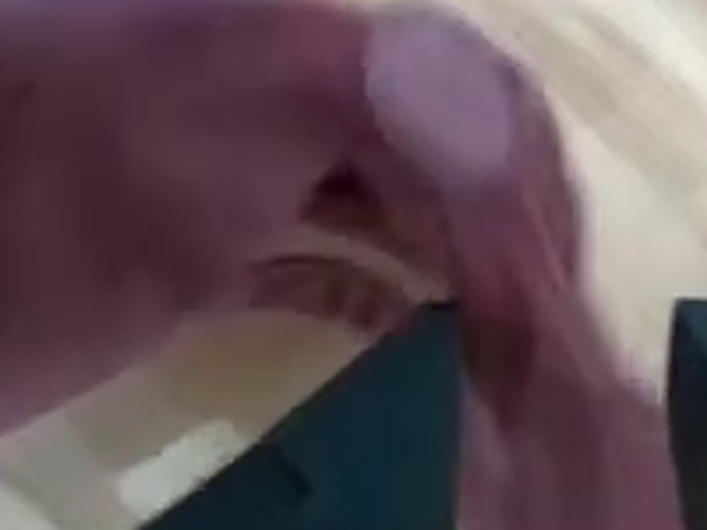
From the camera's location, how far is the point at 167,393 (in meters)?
0.31

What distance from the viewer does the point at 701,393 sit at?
0.303 ft

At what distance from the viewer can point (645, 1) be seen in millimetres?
351

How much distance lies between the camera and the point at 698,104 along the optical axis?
1.133ft

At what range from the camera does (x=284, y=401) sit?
1.027 ft

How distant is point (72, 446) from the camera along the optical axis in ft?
1.00

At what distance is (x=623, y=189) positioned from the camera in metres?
0.34

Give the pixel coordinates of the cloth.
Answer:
(111, 266)

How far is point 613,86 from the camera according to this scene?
1.126ft
